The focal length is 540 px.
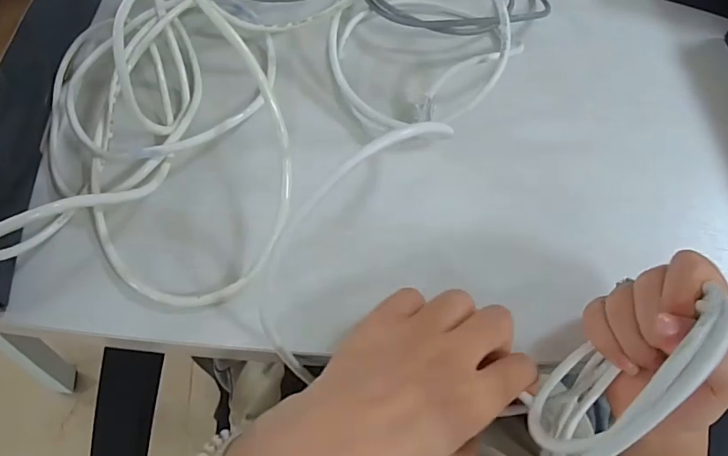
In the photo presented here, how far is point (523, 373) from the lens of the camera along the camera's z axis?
0.236 metres

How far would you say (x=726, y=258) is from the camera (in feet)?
0.978

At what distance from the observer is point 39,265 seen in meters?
0.290

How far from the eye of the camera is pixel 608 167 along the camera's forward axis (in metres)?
0.325

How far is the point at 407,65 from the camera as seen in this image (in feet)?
1.181

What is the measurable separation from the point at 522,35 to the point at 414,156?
6.09 inches

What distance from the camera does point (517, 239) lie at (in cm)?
30.1

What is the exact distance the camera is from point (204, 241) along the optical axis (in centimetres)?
29.6

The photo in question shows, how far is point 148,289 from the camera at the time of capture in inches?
11.06

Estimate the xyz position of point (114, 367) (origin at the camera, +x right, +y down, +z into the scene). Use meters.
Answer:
(-0.208, 0.111, 0.404)

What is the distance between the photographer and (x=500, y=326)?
242mm

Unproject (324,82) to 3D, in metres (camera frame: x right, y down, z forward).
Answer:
(-0.027, -0.097, 0.353)

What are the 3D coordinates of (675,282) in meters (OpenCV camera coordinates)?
(0.131, 0.021, 0.201)
